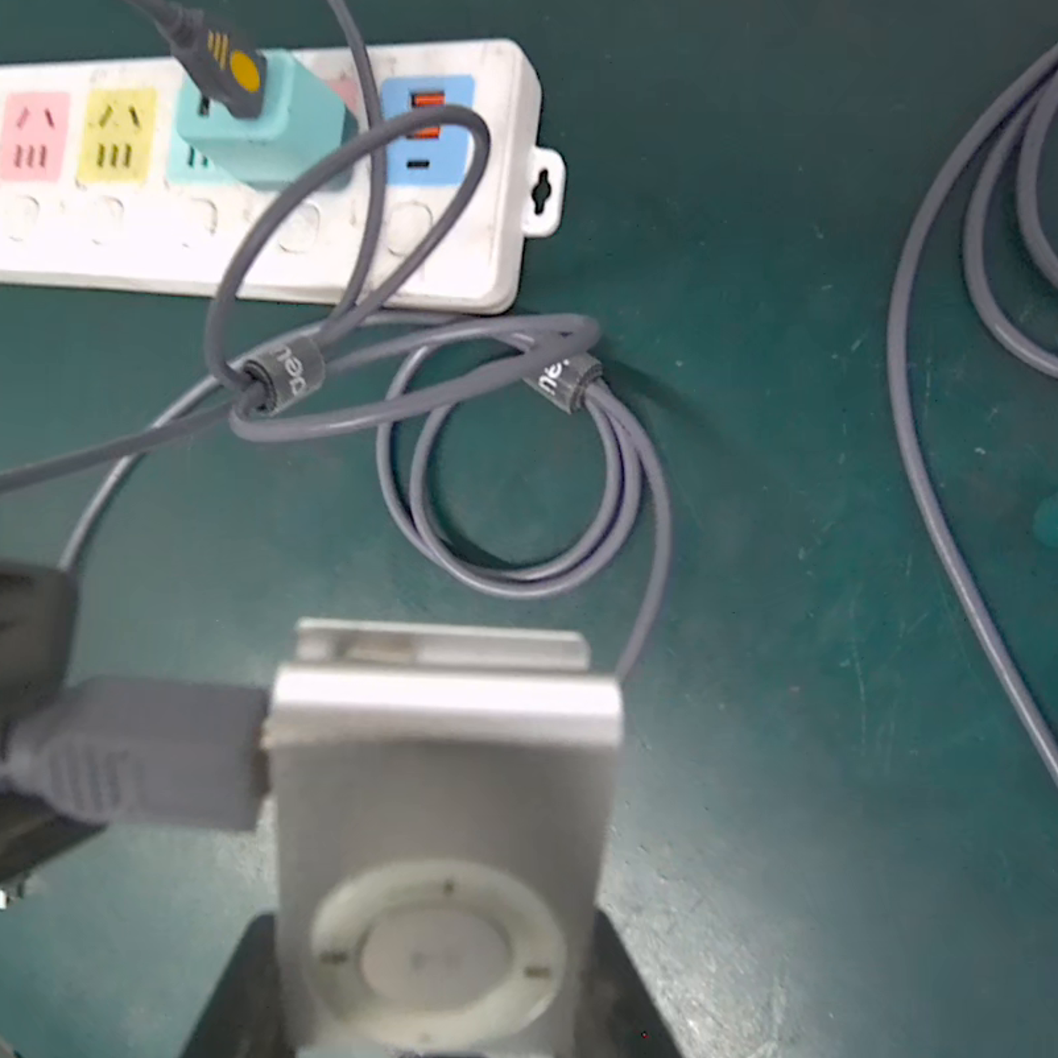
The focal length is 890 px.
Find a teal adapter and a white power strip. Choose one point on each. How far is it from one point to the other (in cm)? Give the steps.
Teal adapter: at (264, 148), depth ~ 27.7 cm
White power strip: at (27, 170), depth ~ 35.7 cm
Offset across the image ~ 11.1 cm
Depth offset = 35.7 - 27.7 = 8.0 cm
Total distance = sqrt(offset across the image**2 + depth offset**2) = sqrt(11.1**2 + 8.0**2) = 13.7 cm
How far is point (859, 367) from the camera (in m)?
0.268
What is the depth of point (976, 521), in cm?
25.3
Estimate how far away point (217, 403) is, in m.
0.352
